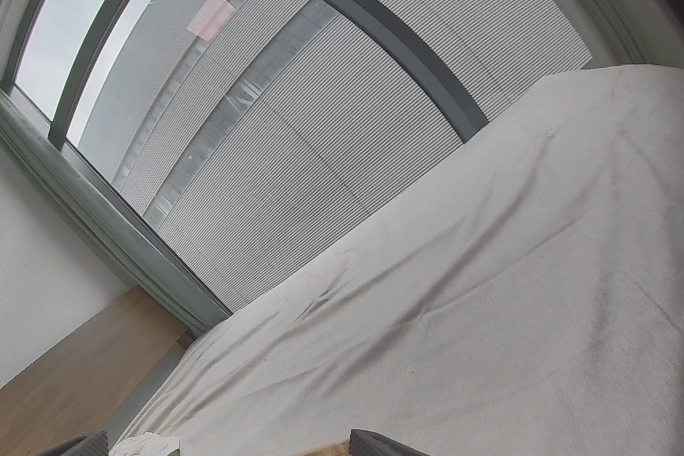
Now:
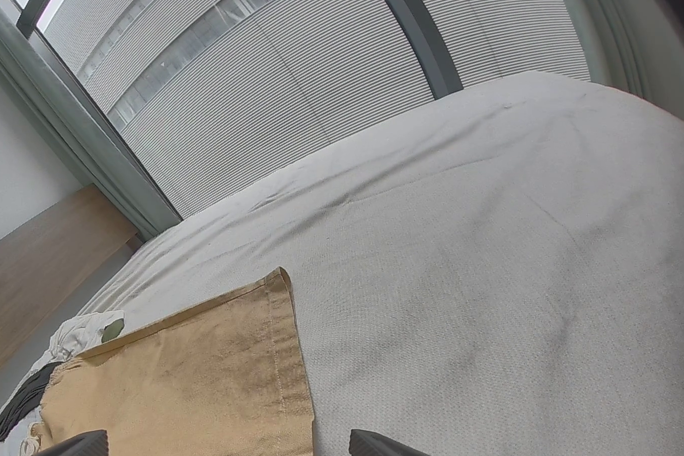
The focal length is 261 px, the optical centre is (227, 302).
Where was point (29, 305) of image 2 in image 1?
[81, 414]
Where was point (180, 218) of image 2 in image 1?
[228, 312]
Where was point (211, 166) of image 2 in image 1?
[251, 257]
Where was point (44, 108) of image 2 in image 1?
[83, 217]
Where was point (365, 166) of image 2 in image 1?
[427, 251]
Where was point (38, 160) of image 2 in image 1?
[83, 267]
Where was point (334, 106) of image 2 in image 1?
[364, 173]
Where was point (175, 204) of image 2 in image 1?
[221, 297]
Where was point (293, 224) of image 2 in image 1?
[362, 345]
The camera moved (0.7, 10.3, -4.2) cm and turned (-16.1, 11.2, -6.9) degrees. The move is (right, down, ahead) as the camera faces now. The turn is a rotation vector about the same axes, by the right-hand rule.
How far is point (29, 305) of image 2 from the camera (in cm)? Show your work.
Match in image 1: (81, 414)
Lens distortion: too large to triangulate
Depth ~ 91.7 cm
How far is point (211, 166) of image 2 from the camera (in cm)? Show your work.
Match in image 1: (251, 257)
Lens distortion: too large to triangulate
Depth ~ 115.5 cm
